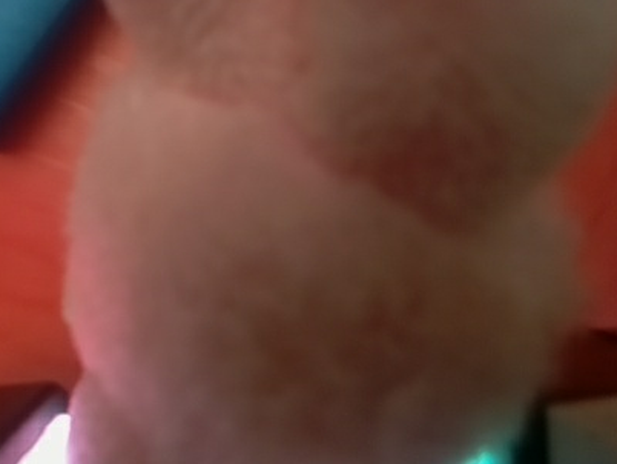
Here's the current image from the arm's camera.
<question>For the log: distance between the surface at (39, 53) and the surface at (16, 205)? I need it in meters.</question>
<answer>Approximately 0.027 m.</answer>
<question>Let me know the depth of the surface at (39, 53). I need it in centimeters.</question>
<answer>Approximately 6.5 cm.</answer>
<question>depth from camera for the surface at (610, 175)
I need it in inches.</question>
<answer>Approximately 3.5 in.</answer>
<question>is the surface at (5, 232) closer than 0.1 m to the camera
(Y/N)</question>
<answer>Y.</answer>
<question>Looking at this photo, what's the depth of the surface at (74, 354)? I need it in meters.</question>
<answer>Approximately 0.082 m.</answer>
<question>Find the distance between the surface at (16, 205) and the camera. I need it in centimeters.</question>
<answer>Approximately 7.8 cm.</answer>
